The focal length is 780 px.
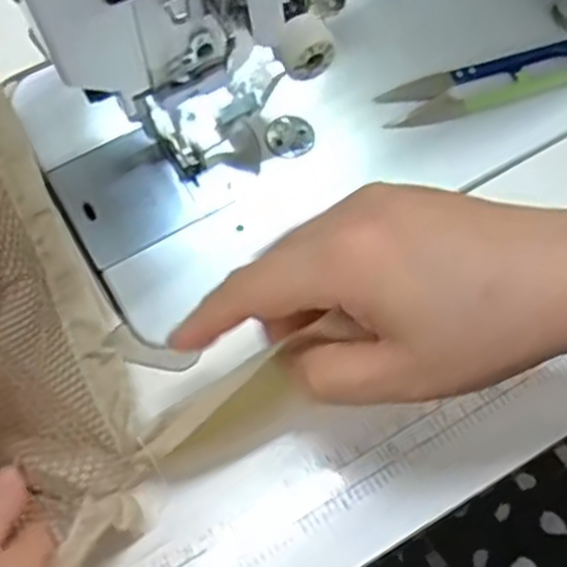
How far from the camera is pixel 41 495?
30.7 centimetres

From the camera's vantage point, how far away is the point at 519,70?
15.68 inches

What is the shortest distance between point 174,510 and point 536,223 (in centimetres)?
18.2

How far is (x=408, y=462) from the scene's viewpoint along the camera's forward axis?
0.32 m

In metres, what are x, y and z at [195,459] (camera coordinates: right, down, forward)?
(-0.036, 0.074, 0.324)

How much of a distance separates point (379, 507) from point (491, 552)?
0.20 m

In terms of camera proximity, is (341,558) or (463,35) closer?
(341,558)

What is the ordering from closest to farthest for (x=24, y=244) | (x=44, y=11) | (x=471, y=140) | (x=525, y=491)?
(x=44, y=11), (x=24, y=244), (x=471, y=140), (x=525, y=491)

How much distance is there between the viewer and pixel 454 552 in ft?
1.56

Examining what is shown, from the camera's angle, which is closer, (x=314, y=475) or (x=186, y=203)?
(x=314, y=475)

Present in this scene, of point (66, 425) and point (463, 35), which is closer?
point (66, 425)

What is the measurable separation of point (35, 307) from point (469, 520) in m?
0.29

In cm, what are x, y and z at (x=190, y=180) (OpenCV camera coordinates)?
(-4.5, -5.0, 38.6)

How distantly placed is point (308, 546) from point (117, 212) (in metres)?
0.18

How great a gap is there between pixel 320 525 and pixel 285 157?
17.9 cm

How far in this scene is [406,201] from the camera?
260mm

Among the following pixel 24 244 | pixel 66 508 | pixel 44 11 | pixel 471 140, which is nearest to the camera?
pixel 44 11

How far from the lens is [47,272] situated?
1.129ft

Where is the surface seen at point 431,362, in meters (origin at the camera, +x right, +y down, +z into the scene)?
(0.047, 0.025, 0.243)

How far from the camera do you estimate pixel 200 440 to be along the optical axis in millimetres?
326

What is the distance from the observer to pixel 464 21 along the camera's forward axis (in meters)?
0.43

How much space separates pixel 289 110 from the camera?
1.318 ft
